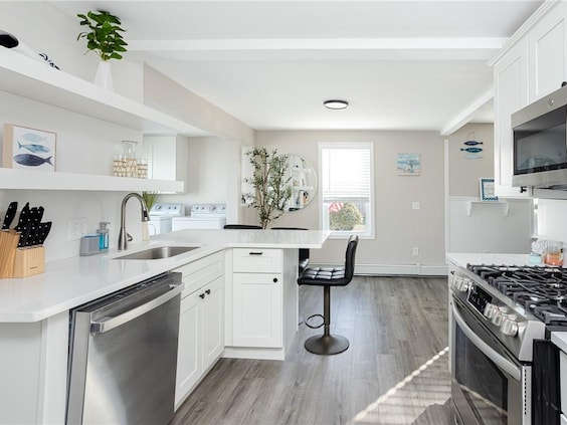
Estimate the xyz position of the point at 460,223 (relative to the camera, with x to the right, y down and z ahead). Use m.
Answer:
(2.79, 0.17, 5.74)

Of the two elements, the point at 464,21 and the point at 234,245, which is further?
the point at 234,245

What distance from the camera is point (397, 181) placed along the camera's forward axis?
19.4 ft

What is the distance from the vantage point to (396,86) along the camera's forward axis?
11.9ft

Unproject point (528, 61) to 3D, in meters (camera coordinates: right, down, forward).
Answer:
(1.33, -0.82, 1.97)

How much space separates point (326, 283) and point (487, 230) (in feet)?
12.9

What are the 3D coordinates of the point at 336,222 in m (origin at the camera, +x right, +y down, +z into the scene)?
(0.88, 0.17, 6.12)

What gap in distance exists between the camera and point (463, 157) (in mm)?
5727

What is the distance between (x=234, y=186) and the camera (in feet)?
17.9

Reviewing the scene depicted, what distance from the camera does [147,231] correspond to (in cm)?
296

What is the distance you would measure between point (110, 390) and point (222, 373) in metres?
1.29

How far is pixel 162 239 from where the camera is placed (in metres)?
3.09

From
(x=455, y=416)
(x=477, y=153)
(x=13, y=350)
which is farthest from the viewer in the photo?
(x=477, y=153)

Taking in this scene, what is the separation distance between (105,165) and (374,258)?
177 inches

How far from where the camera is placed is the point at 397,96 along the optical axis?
3.96 m

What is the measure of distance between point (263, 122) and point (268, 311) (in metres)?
3.35

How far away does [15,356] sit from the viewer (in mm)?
1249

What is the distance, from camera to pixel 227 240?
300cm

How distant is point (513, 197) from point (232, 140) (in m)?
3.94

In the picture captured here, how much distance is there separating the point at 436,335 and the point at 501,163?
5.76 feet

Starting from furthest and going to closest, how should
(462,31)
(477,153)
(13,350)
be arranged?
(477,153) > (462,31) > (13,350)

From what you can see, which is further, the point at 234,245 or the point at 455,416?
the point at 234,245

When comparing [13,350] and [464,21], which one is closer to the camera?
[13,350]
